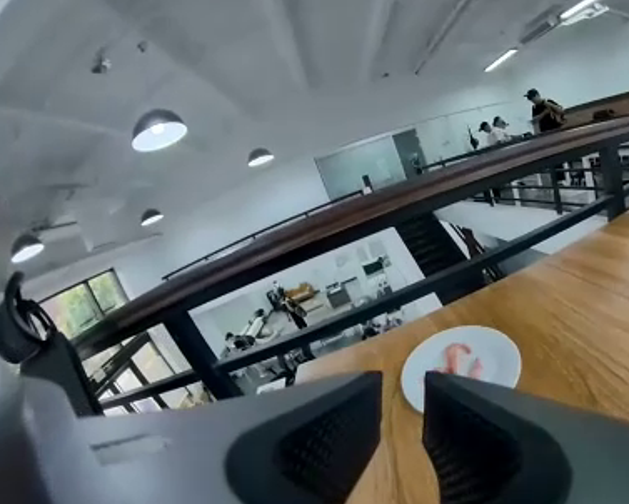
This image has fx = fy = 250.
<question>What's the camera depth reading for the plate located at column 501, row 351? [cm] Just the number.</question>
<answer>24</answer>
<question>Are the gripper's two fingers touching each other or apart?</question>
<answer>Apart, with a gap between them</answer>
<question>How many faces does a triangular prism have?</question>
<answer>Five faces</answer>
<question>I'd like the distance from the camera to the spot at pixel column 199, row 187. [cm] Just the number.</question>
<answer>591</answer>
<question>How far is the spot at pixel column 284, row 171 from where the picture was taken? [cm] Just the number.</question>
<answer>596</answer>
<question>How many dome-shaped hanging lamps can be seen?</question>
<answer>Four</answer>
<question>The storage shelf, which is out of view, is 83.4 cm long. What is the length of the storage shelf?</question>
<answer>The storage shelf is 83.4 cm long.</answer>
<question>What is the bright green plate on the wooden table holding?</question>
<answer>The plate is white, not green, and it holds a few pinkish, shrimp-like pieces.</answer>
